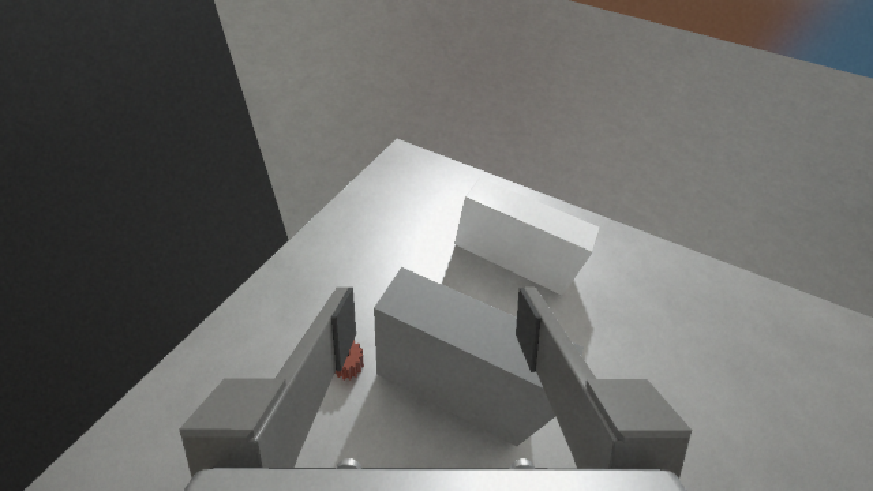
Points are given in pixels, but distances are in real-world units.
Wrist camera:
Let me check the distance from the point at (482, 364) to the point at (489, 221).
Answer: 16.8 cm.
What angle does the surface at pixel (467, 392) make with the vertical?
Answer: 0°.
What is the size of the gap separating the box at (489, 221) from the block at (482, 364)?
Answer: 11.6 cm.
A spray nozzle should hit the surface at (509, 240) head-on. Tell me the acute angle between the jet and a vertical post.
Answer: 90°.
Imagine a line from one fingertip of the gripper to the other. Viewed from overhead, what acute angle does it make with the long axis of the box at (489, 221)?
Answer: 28°.
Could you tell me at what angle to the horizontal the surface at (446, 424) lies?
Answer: 0°.
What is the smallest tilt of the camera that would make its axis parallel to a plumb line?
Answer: 41°.
